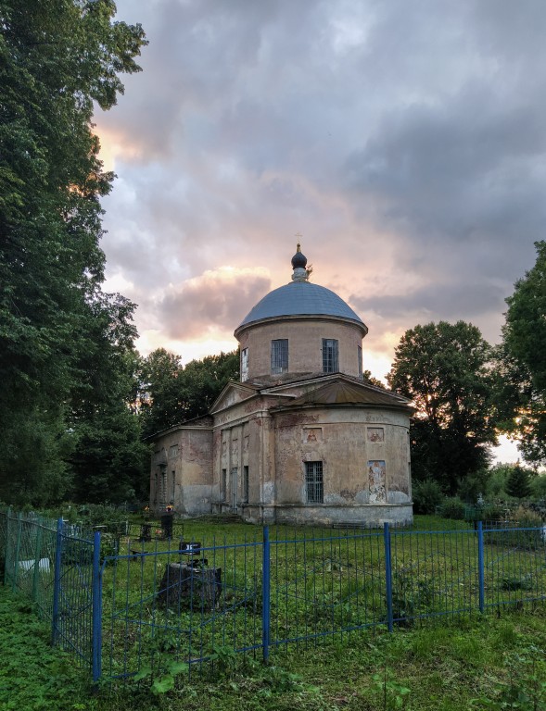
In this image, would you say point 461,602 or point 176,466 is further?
point 176,466

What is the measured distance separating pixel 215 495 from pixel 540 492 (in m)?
43.2

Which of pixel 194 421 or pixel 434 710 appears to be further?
pixel 194 421

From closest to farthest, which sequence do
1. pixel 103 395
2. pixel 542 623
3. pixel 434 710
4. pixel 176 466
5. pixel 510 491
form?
pixel 434 710 → pixel 542 623 → pixel 103 395 → pixel 176 466 → pixel 510 491

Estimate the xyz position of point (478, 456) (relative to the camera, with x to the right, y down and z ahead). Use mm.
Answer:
(15040, 7418, 40781)

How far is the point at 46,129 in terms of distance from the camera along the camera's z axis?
14672 millimetres

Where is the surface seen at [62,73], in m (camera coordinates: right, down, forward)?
(-5.57, -7.47, 14.76)

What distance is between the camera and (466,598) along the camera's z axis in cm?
989

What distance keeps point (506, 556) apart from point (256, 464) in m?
13.2

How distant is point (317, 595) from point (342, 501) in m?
12.7

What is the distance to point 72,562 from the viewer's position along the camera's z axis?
285 inches

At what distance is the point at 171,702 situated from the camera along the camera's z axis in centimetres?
568

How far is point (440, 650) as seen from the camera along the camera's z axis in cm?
737

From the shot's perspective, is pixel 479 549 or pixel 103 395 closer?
pixel 479 549

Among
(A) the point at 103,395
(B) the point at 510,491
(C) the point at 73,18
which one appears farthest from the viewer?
(B) the point at 510,491

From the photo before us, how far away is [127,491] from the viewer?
39031 millimetres

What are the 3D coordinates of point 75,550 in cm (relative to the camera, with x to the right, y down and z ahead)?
(-251, 248, 709)

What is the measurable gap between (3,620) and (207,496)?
2245 cm

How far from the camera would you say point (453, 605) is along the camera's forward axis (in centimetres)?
910

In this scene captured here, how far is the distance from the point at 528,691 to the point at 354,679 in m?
1.91

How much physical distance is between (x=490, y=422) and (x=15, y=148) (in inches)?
1299

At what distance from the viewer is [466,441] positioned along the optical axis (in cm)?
4044

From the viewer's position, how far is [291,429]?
23922 mm
